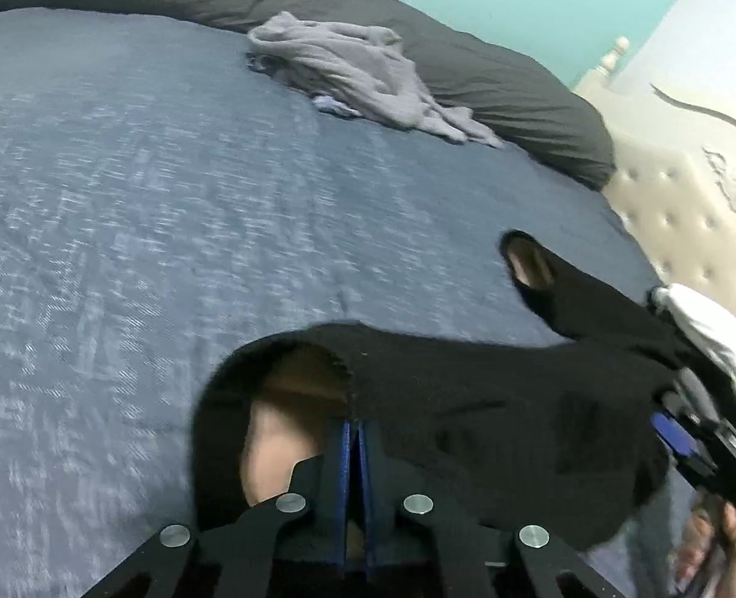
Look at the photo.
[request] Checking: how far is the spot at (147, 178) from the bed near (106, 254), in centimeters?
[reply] Roughly 8.2 cm in a straight line.
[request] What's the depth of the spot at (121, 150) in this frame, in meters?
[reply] 0.239 m or so.
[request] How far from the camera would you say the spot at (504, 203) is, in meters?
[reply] Around 0.569 m.
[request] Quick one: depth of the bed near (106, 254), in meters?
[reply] The bed near (106, 254) sits about 0.184 m away.
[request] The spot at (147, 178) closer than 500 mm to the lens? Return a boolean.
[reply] True
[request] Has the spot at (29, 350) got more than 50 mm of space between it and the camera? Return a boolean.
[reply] True
